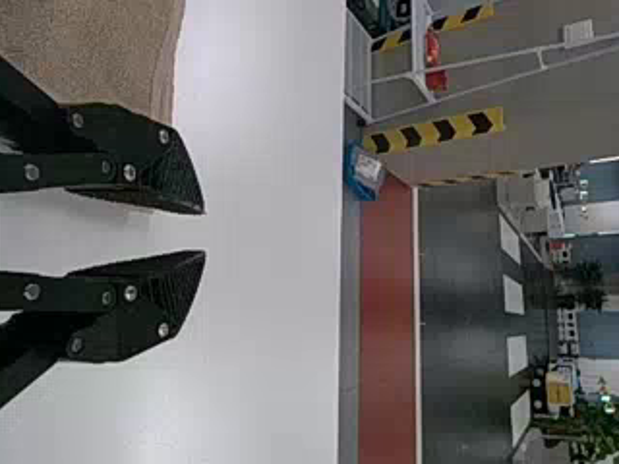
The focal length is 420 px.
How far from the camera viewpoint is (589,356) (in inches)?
503.35

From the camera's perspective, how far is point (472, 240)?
4.751 meters

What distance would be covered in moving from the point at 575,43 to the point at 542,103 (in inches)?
11.22

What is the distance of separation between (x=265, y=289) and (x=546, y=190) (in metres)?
8.556

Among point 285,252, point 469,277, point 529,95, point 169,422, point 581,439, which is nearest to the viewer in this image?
point 169,422

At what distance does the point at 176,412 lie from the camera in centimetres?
35.2

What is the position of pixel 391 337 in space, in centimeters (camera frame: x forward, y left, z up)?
(262.5, -52.4, -66.7)

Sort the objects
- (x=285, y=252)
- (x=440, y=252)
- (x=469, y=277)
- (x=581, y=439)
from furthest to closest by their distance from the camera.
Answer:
(x=581, y=439), (x=469, y=277), (x=440, y=252), (x=285, y=252)

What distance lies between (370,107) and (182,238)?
2220 mm

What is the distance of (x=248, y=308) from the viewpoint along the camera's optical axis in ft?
1.408

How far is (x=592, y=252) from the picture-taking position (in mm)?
12279

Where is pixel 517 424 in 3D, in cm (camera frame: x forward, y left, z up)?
(616.7, -319.6, -296.4)

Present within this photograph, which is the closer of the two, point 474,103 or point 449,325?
point 474,103

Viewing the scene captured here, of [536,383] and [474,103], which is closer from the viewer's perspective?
[474,103]

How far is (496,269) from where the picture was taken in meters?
5.831

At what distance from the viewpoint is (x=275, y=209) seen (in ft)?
1.560

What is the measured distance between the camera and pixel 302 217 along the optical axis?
0.514 m

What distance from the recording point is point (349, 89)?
7.326 ft

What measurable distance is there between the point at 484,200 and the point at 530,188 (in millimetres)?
1319

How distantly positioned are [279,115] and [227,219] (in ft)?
0.504

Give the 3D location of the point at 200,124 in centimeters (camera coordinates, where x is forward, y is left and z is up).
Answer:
(39.8, 10.0, 10.0)

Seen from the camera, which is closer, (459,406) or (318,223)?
(318,223)

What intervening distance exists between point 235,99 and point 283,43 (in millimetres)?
128
